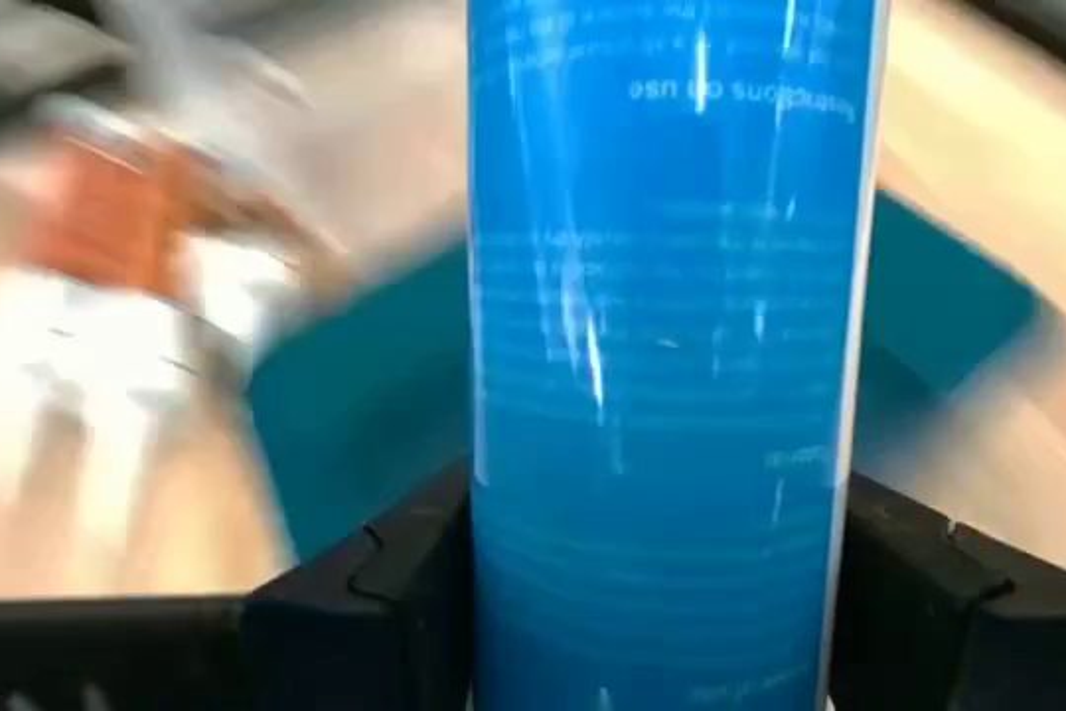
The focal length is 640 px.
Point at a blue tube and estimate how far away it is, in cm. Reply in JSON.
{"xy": [676, 111], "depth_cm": 5.8}
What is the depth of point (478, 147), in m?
0.069
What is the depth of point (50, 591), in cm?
30.1
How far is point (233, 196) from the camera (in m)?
0.381
